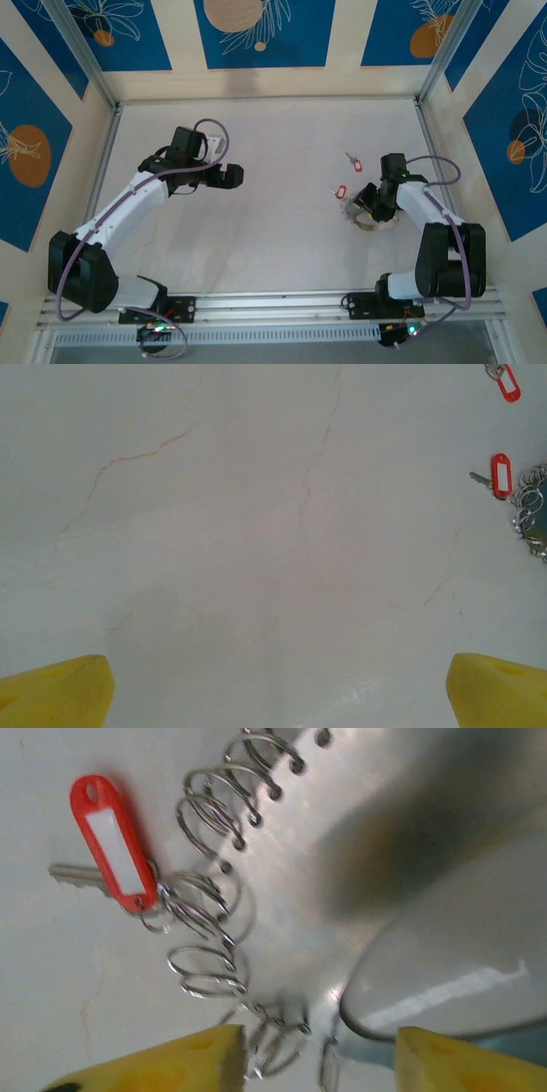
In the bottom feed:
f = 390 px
tool tip to the red key tag @ column 113, row 844, distance please
(Unit: inches) Return JSON.
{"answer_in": 3.8}

What move in the plane perpendicular to the gripper's axis makes the tool tip face the grey rounded shell @ column 477, row 954 head-on? (Unit: inches) Return JSON. Use signs: + is left and up.
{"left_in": -1.7, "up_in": 0.4}

How far in front of the tool tip does the grey rounded shell @ column 477, row 954 sit along the tool axis, ignoring sideways offset? (Unit: inches) Return JSON.
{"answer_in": 0.9}

